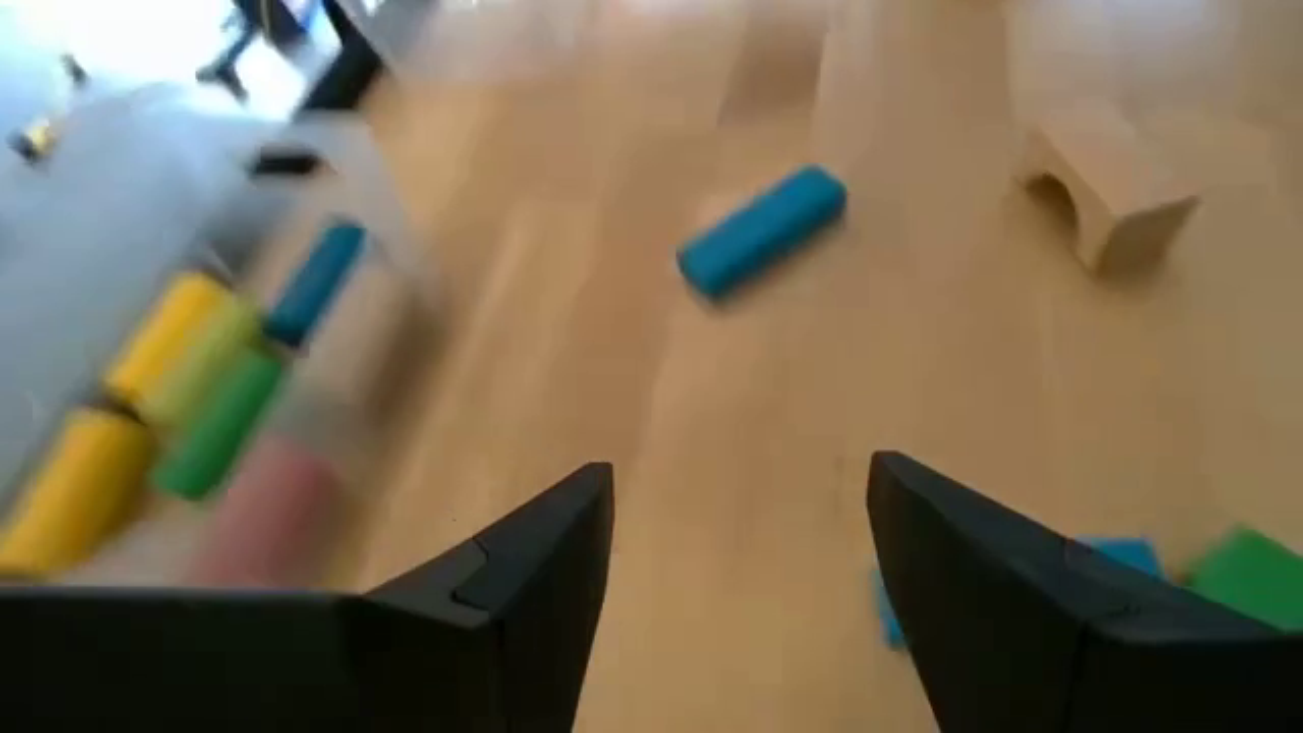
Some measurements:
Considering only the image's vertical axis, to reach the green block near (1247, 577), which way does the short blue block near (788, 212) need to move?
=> Down.
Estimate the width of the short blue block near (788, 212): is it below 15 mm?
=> Nope.
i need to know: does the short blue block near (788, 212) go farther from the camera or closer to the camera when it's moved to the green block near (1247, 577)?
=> Closer.
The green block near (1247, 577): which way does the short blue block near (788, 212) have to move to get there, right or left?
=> Right.
